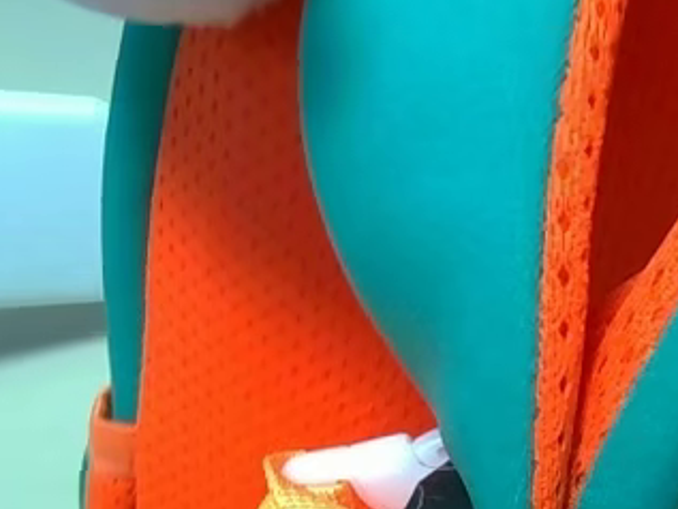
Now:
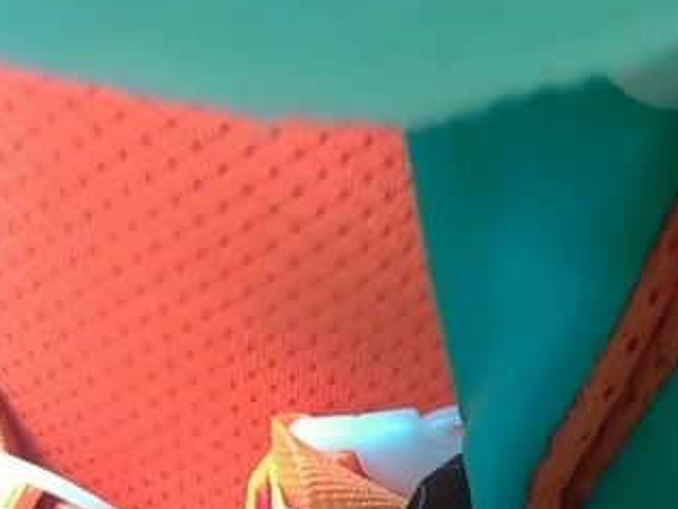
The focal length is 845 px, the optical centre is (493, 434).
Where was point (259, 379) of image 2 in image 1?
out of view
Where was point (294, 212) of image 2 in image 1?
out of view
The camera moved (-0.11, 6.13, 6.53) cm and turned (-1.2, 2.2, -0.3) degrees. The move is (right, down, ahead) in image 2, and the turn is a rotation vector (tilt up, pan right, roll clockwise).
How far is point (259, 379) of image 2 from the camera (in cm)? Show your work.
Match in image 1: out of view, so can't triangulate
Depth ≈ 12.3 cm
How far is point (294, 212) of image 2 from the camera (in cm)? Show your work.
Match in image 1: out of view, so can't triangulate
Depth ≈ 11.1 cm
